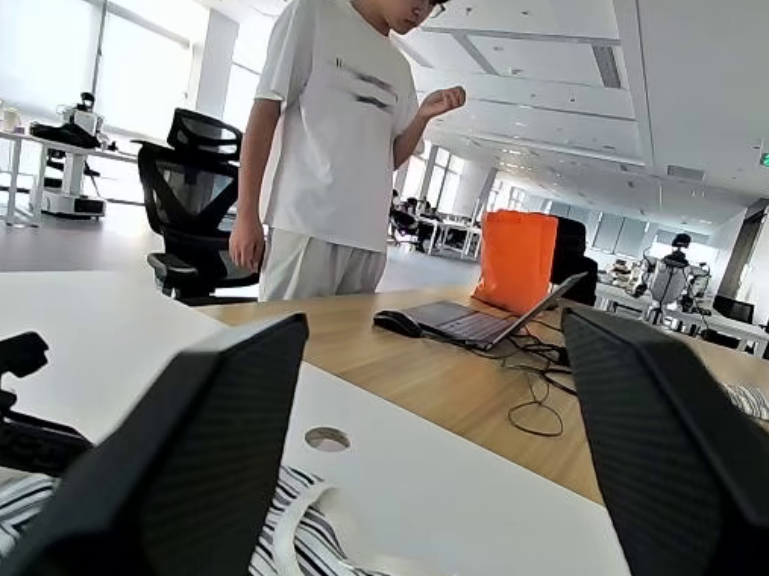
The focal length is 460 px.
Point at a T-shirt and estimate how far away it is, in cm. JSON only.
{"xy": [337, 75], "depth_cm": 103.5}
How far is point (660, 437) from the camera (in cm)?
6.6
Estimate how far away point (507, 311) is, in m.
1.352
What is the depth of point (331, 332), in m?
0.793
